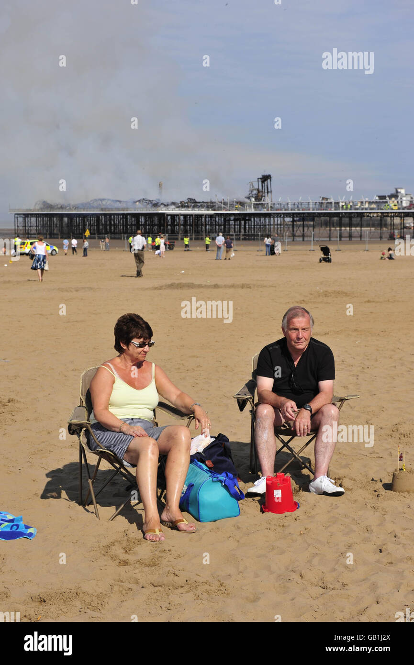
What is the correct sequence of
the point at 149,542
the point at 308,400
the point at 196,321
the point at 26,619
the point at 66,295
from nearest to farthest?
1. the point at 26,619
2. the point at 149,542
3. the point at 308,400
4. the point at 196,321
5. the point at 66,295

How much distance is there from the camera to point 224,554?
4.24 m

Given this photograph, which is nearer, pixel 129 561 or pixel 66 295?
pixel 129 561

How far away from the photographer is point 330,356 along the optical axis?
522 cm

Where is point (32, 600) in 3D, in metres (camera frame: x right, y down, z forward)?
(-0.90, 1.38, 3.71)

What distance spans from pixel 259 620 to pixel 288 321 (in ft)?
7.27

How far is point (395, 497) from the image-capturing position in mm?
5023

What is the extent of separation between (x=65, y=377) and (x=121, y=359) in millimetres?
3973

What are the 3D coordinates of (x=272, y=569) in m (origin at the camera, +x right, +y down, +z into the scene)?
(0.37, 1.33, 4.04)

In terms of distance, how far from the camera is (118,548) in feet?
14.1

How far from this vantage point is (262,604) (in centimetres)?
366

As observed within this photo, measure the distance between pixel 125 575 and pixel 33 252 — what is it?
66.1 feet

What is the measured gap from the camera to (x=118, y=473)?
5746 millimetres

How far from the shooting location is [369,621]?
3.49 meters

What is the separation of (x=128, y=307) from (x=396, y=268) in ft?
51.8

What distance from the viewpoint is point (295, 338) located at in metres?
5.12

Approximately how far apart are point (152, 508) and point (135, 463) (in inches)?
12.3

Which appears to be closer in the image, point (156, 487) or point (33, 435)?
point (156, 487)

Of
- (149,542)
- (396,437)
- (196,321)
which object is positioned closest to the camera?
(149,542)

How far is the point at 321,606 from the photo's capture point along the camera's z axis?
3633 mm

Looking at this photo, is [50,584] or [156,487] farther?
[156,487]

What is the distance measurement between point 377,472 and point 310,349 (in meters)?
1.15

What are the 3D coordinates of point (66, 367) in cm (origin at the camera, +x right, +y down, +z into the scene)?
(-182, 45, 941)
